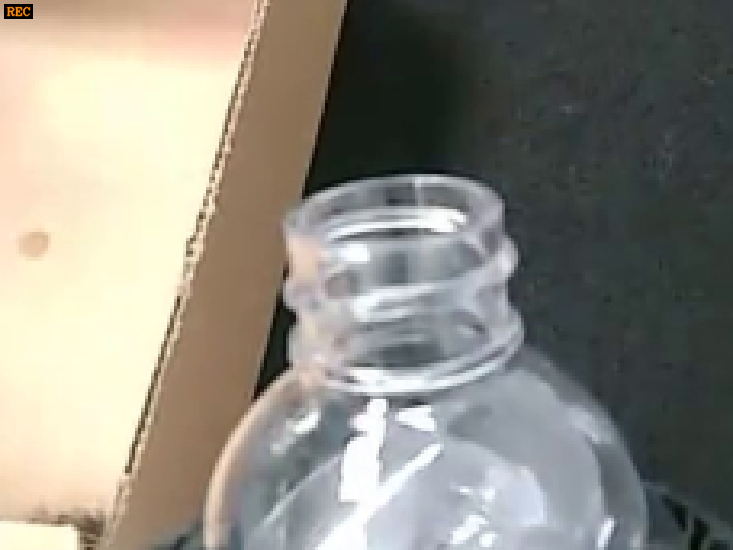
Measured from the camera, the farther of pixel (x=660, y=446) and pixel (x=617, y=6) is pixel (x=617, y=6).
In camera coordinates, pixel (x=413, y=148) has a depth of 23.5 centimetres.
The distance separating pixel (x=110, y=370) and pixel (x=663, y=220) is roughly 10.8 centimetres.
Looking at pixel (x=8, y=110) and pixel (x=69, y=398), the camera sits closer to pixel (x=69, y=398).
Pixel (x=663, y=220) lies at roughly 21.8 centimetres from the camera.
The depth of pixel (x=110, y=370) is 22.2 centimetres.
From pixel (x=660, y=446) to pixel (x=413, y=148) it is 7.9 centimetres.
